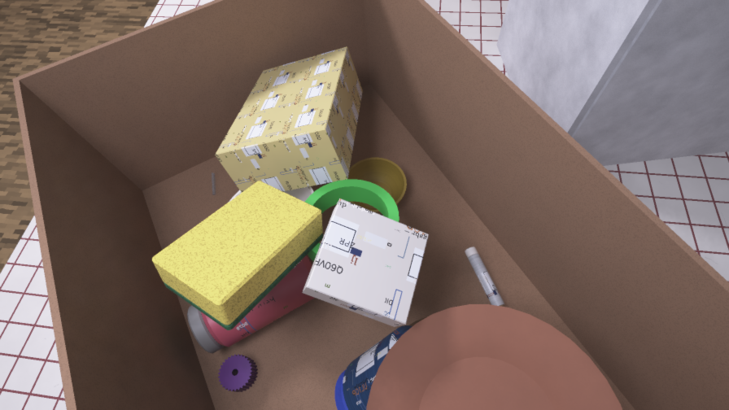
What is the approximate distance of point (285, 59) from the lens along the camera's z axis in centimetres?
52.8

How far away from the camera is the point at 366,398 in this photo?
33.8 cm

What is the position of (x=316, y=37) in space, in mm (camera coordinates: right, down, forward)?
(-64, -225, 527)

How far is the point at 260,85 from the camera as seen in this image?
18.88 inches

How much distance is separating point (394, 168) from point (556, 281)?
0.241 meters

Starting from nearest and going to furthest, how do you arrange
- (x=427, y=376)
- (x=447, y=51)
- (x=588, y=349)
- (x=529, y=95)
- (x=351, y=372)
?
(x=427, y=376)
(x=351, y=372)
(x=447, y=51)
(x=588, y=349)
(x=529, y=95)

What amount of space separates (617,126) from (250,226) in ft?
1.449

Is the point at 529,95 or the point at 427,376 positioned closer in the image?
the point at 427,376

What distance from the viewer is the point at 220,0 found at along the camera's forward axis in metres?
0.428

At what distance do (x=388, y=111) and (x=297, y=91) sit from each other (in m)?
0.218

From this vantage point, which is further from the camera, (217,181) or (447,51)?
(217,181)

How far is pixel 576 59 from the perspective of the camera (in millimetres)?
443

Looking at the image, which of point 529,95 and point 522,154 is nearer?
point 522,154

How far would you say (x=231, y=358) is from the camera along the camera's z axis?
43.7 centimetres

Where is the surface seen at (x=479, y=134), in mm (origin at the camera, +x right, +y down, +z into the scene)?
(124, -76, 423)

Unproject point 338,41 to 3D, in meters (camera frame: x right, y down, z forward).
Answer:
(-0.036, -0.230, 0.550)

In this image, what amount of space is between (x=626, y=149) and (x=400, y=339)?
41.6 cm

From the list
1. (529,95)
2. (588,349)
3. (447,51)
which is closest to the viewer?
(447,51)

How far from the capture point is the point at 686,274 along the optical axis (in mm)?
272

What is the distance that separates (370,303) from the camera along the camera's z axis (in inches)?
11.65

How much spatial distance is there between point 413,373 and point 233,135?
0.286 meters

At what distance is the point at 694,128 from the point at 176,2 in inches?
35.83

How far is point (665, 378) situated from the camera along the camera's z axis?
1.122ft
